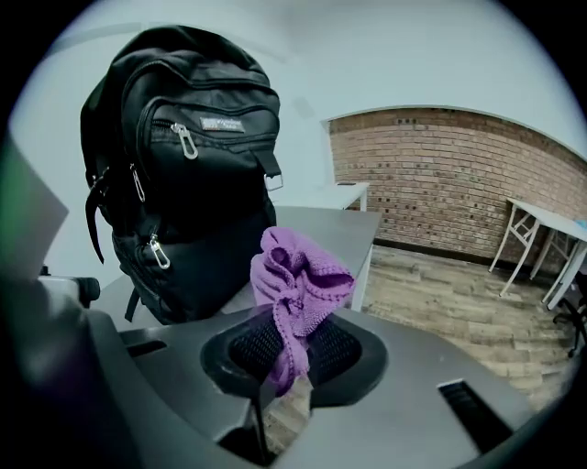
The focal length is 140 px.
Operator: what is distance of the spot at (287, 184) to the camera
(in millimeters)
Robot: 1135 mm
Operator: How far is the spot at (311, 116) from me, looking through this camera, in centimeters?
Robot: 111.3 cm
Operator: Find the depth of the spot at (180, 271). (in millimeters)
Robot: 145 mm
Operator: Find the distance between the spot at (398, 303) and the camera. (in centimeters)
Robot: 86.1 cm
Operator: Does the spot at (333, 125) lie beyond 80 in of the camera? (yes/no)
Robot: no
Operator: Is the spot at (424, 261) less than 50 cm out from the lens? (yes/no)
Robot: no
